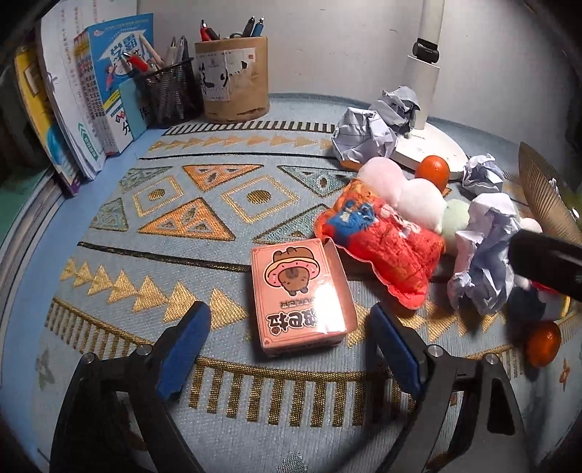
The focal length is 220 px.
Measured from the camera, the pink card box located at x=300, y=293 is 0.107 m away.
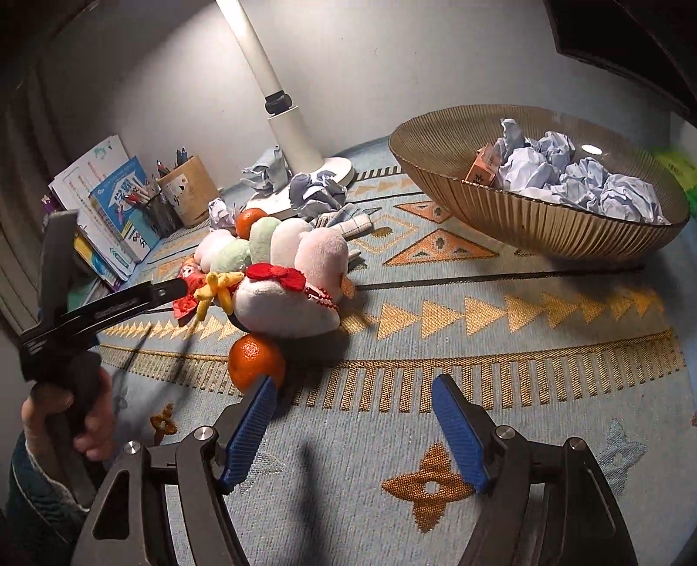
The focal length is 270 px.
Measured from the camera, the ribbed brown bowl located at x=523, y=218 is 0.104 m away.
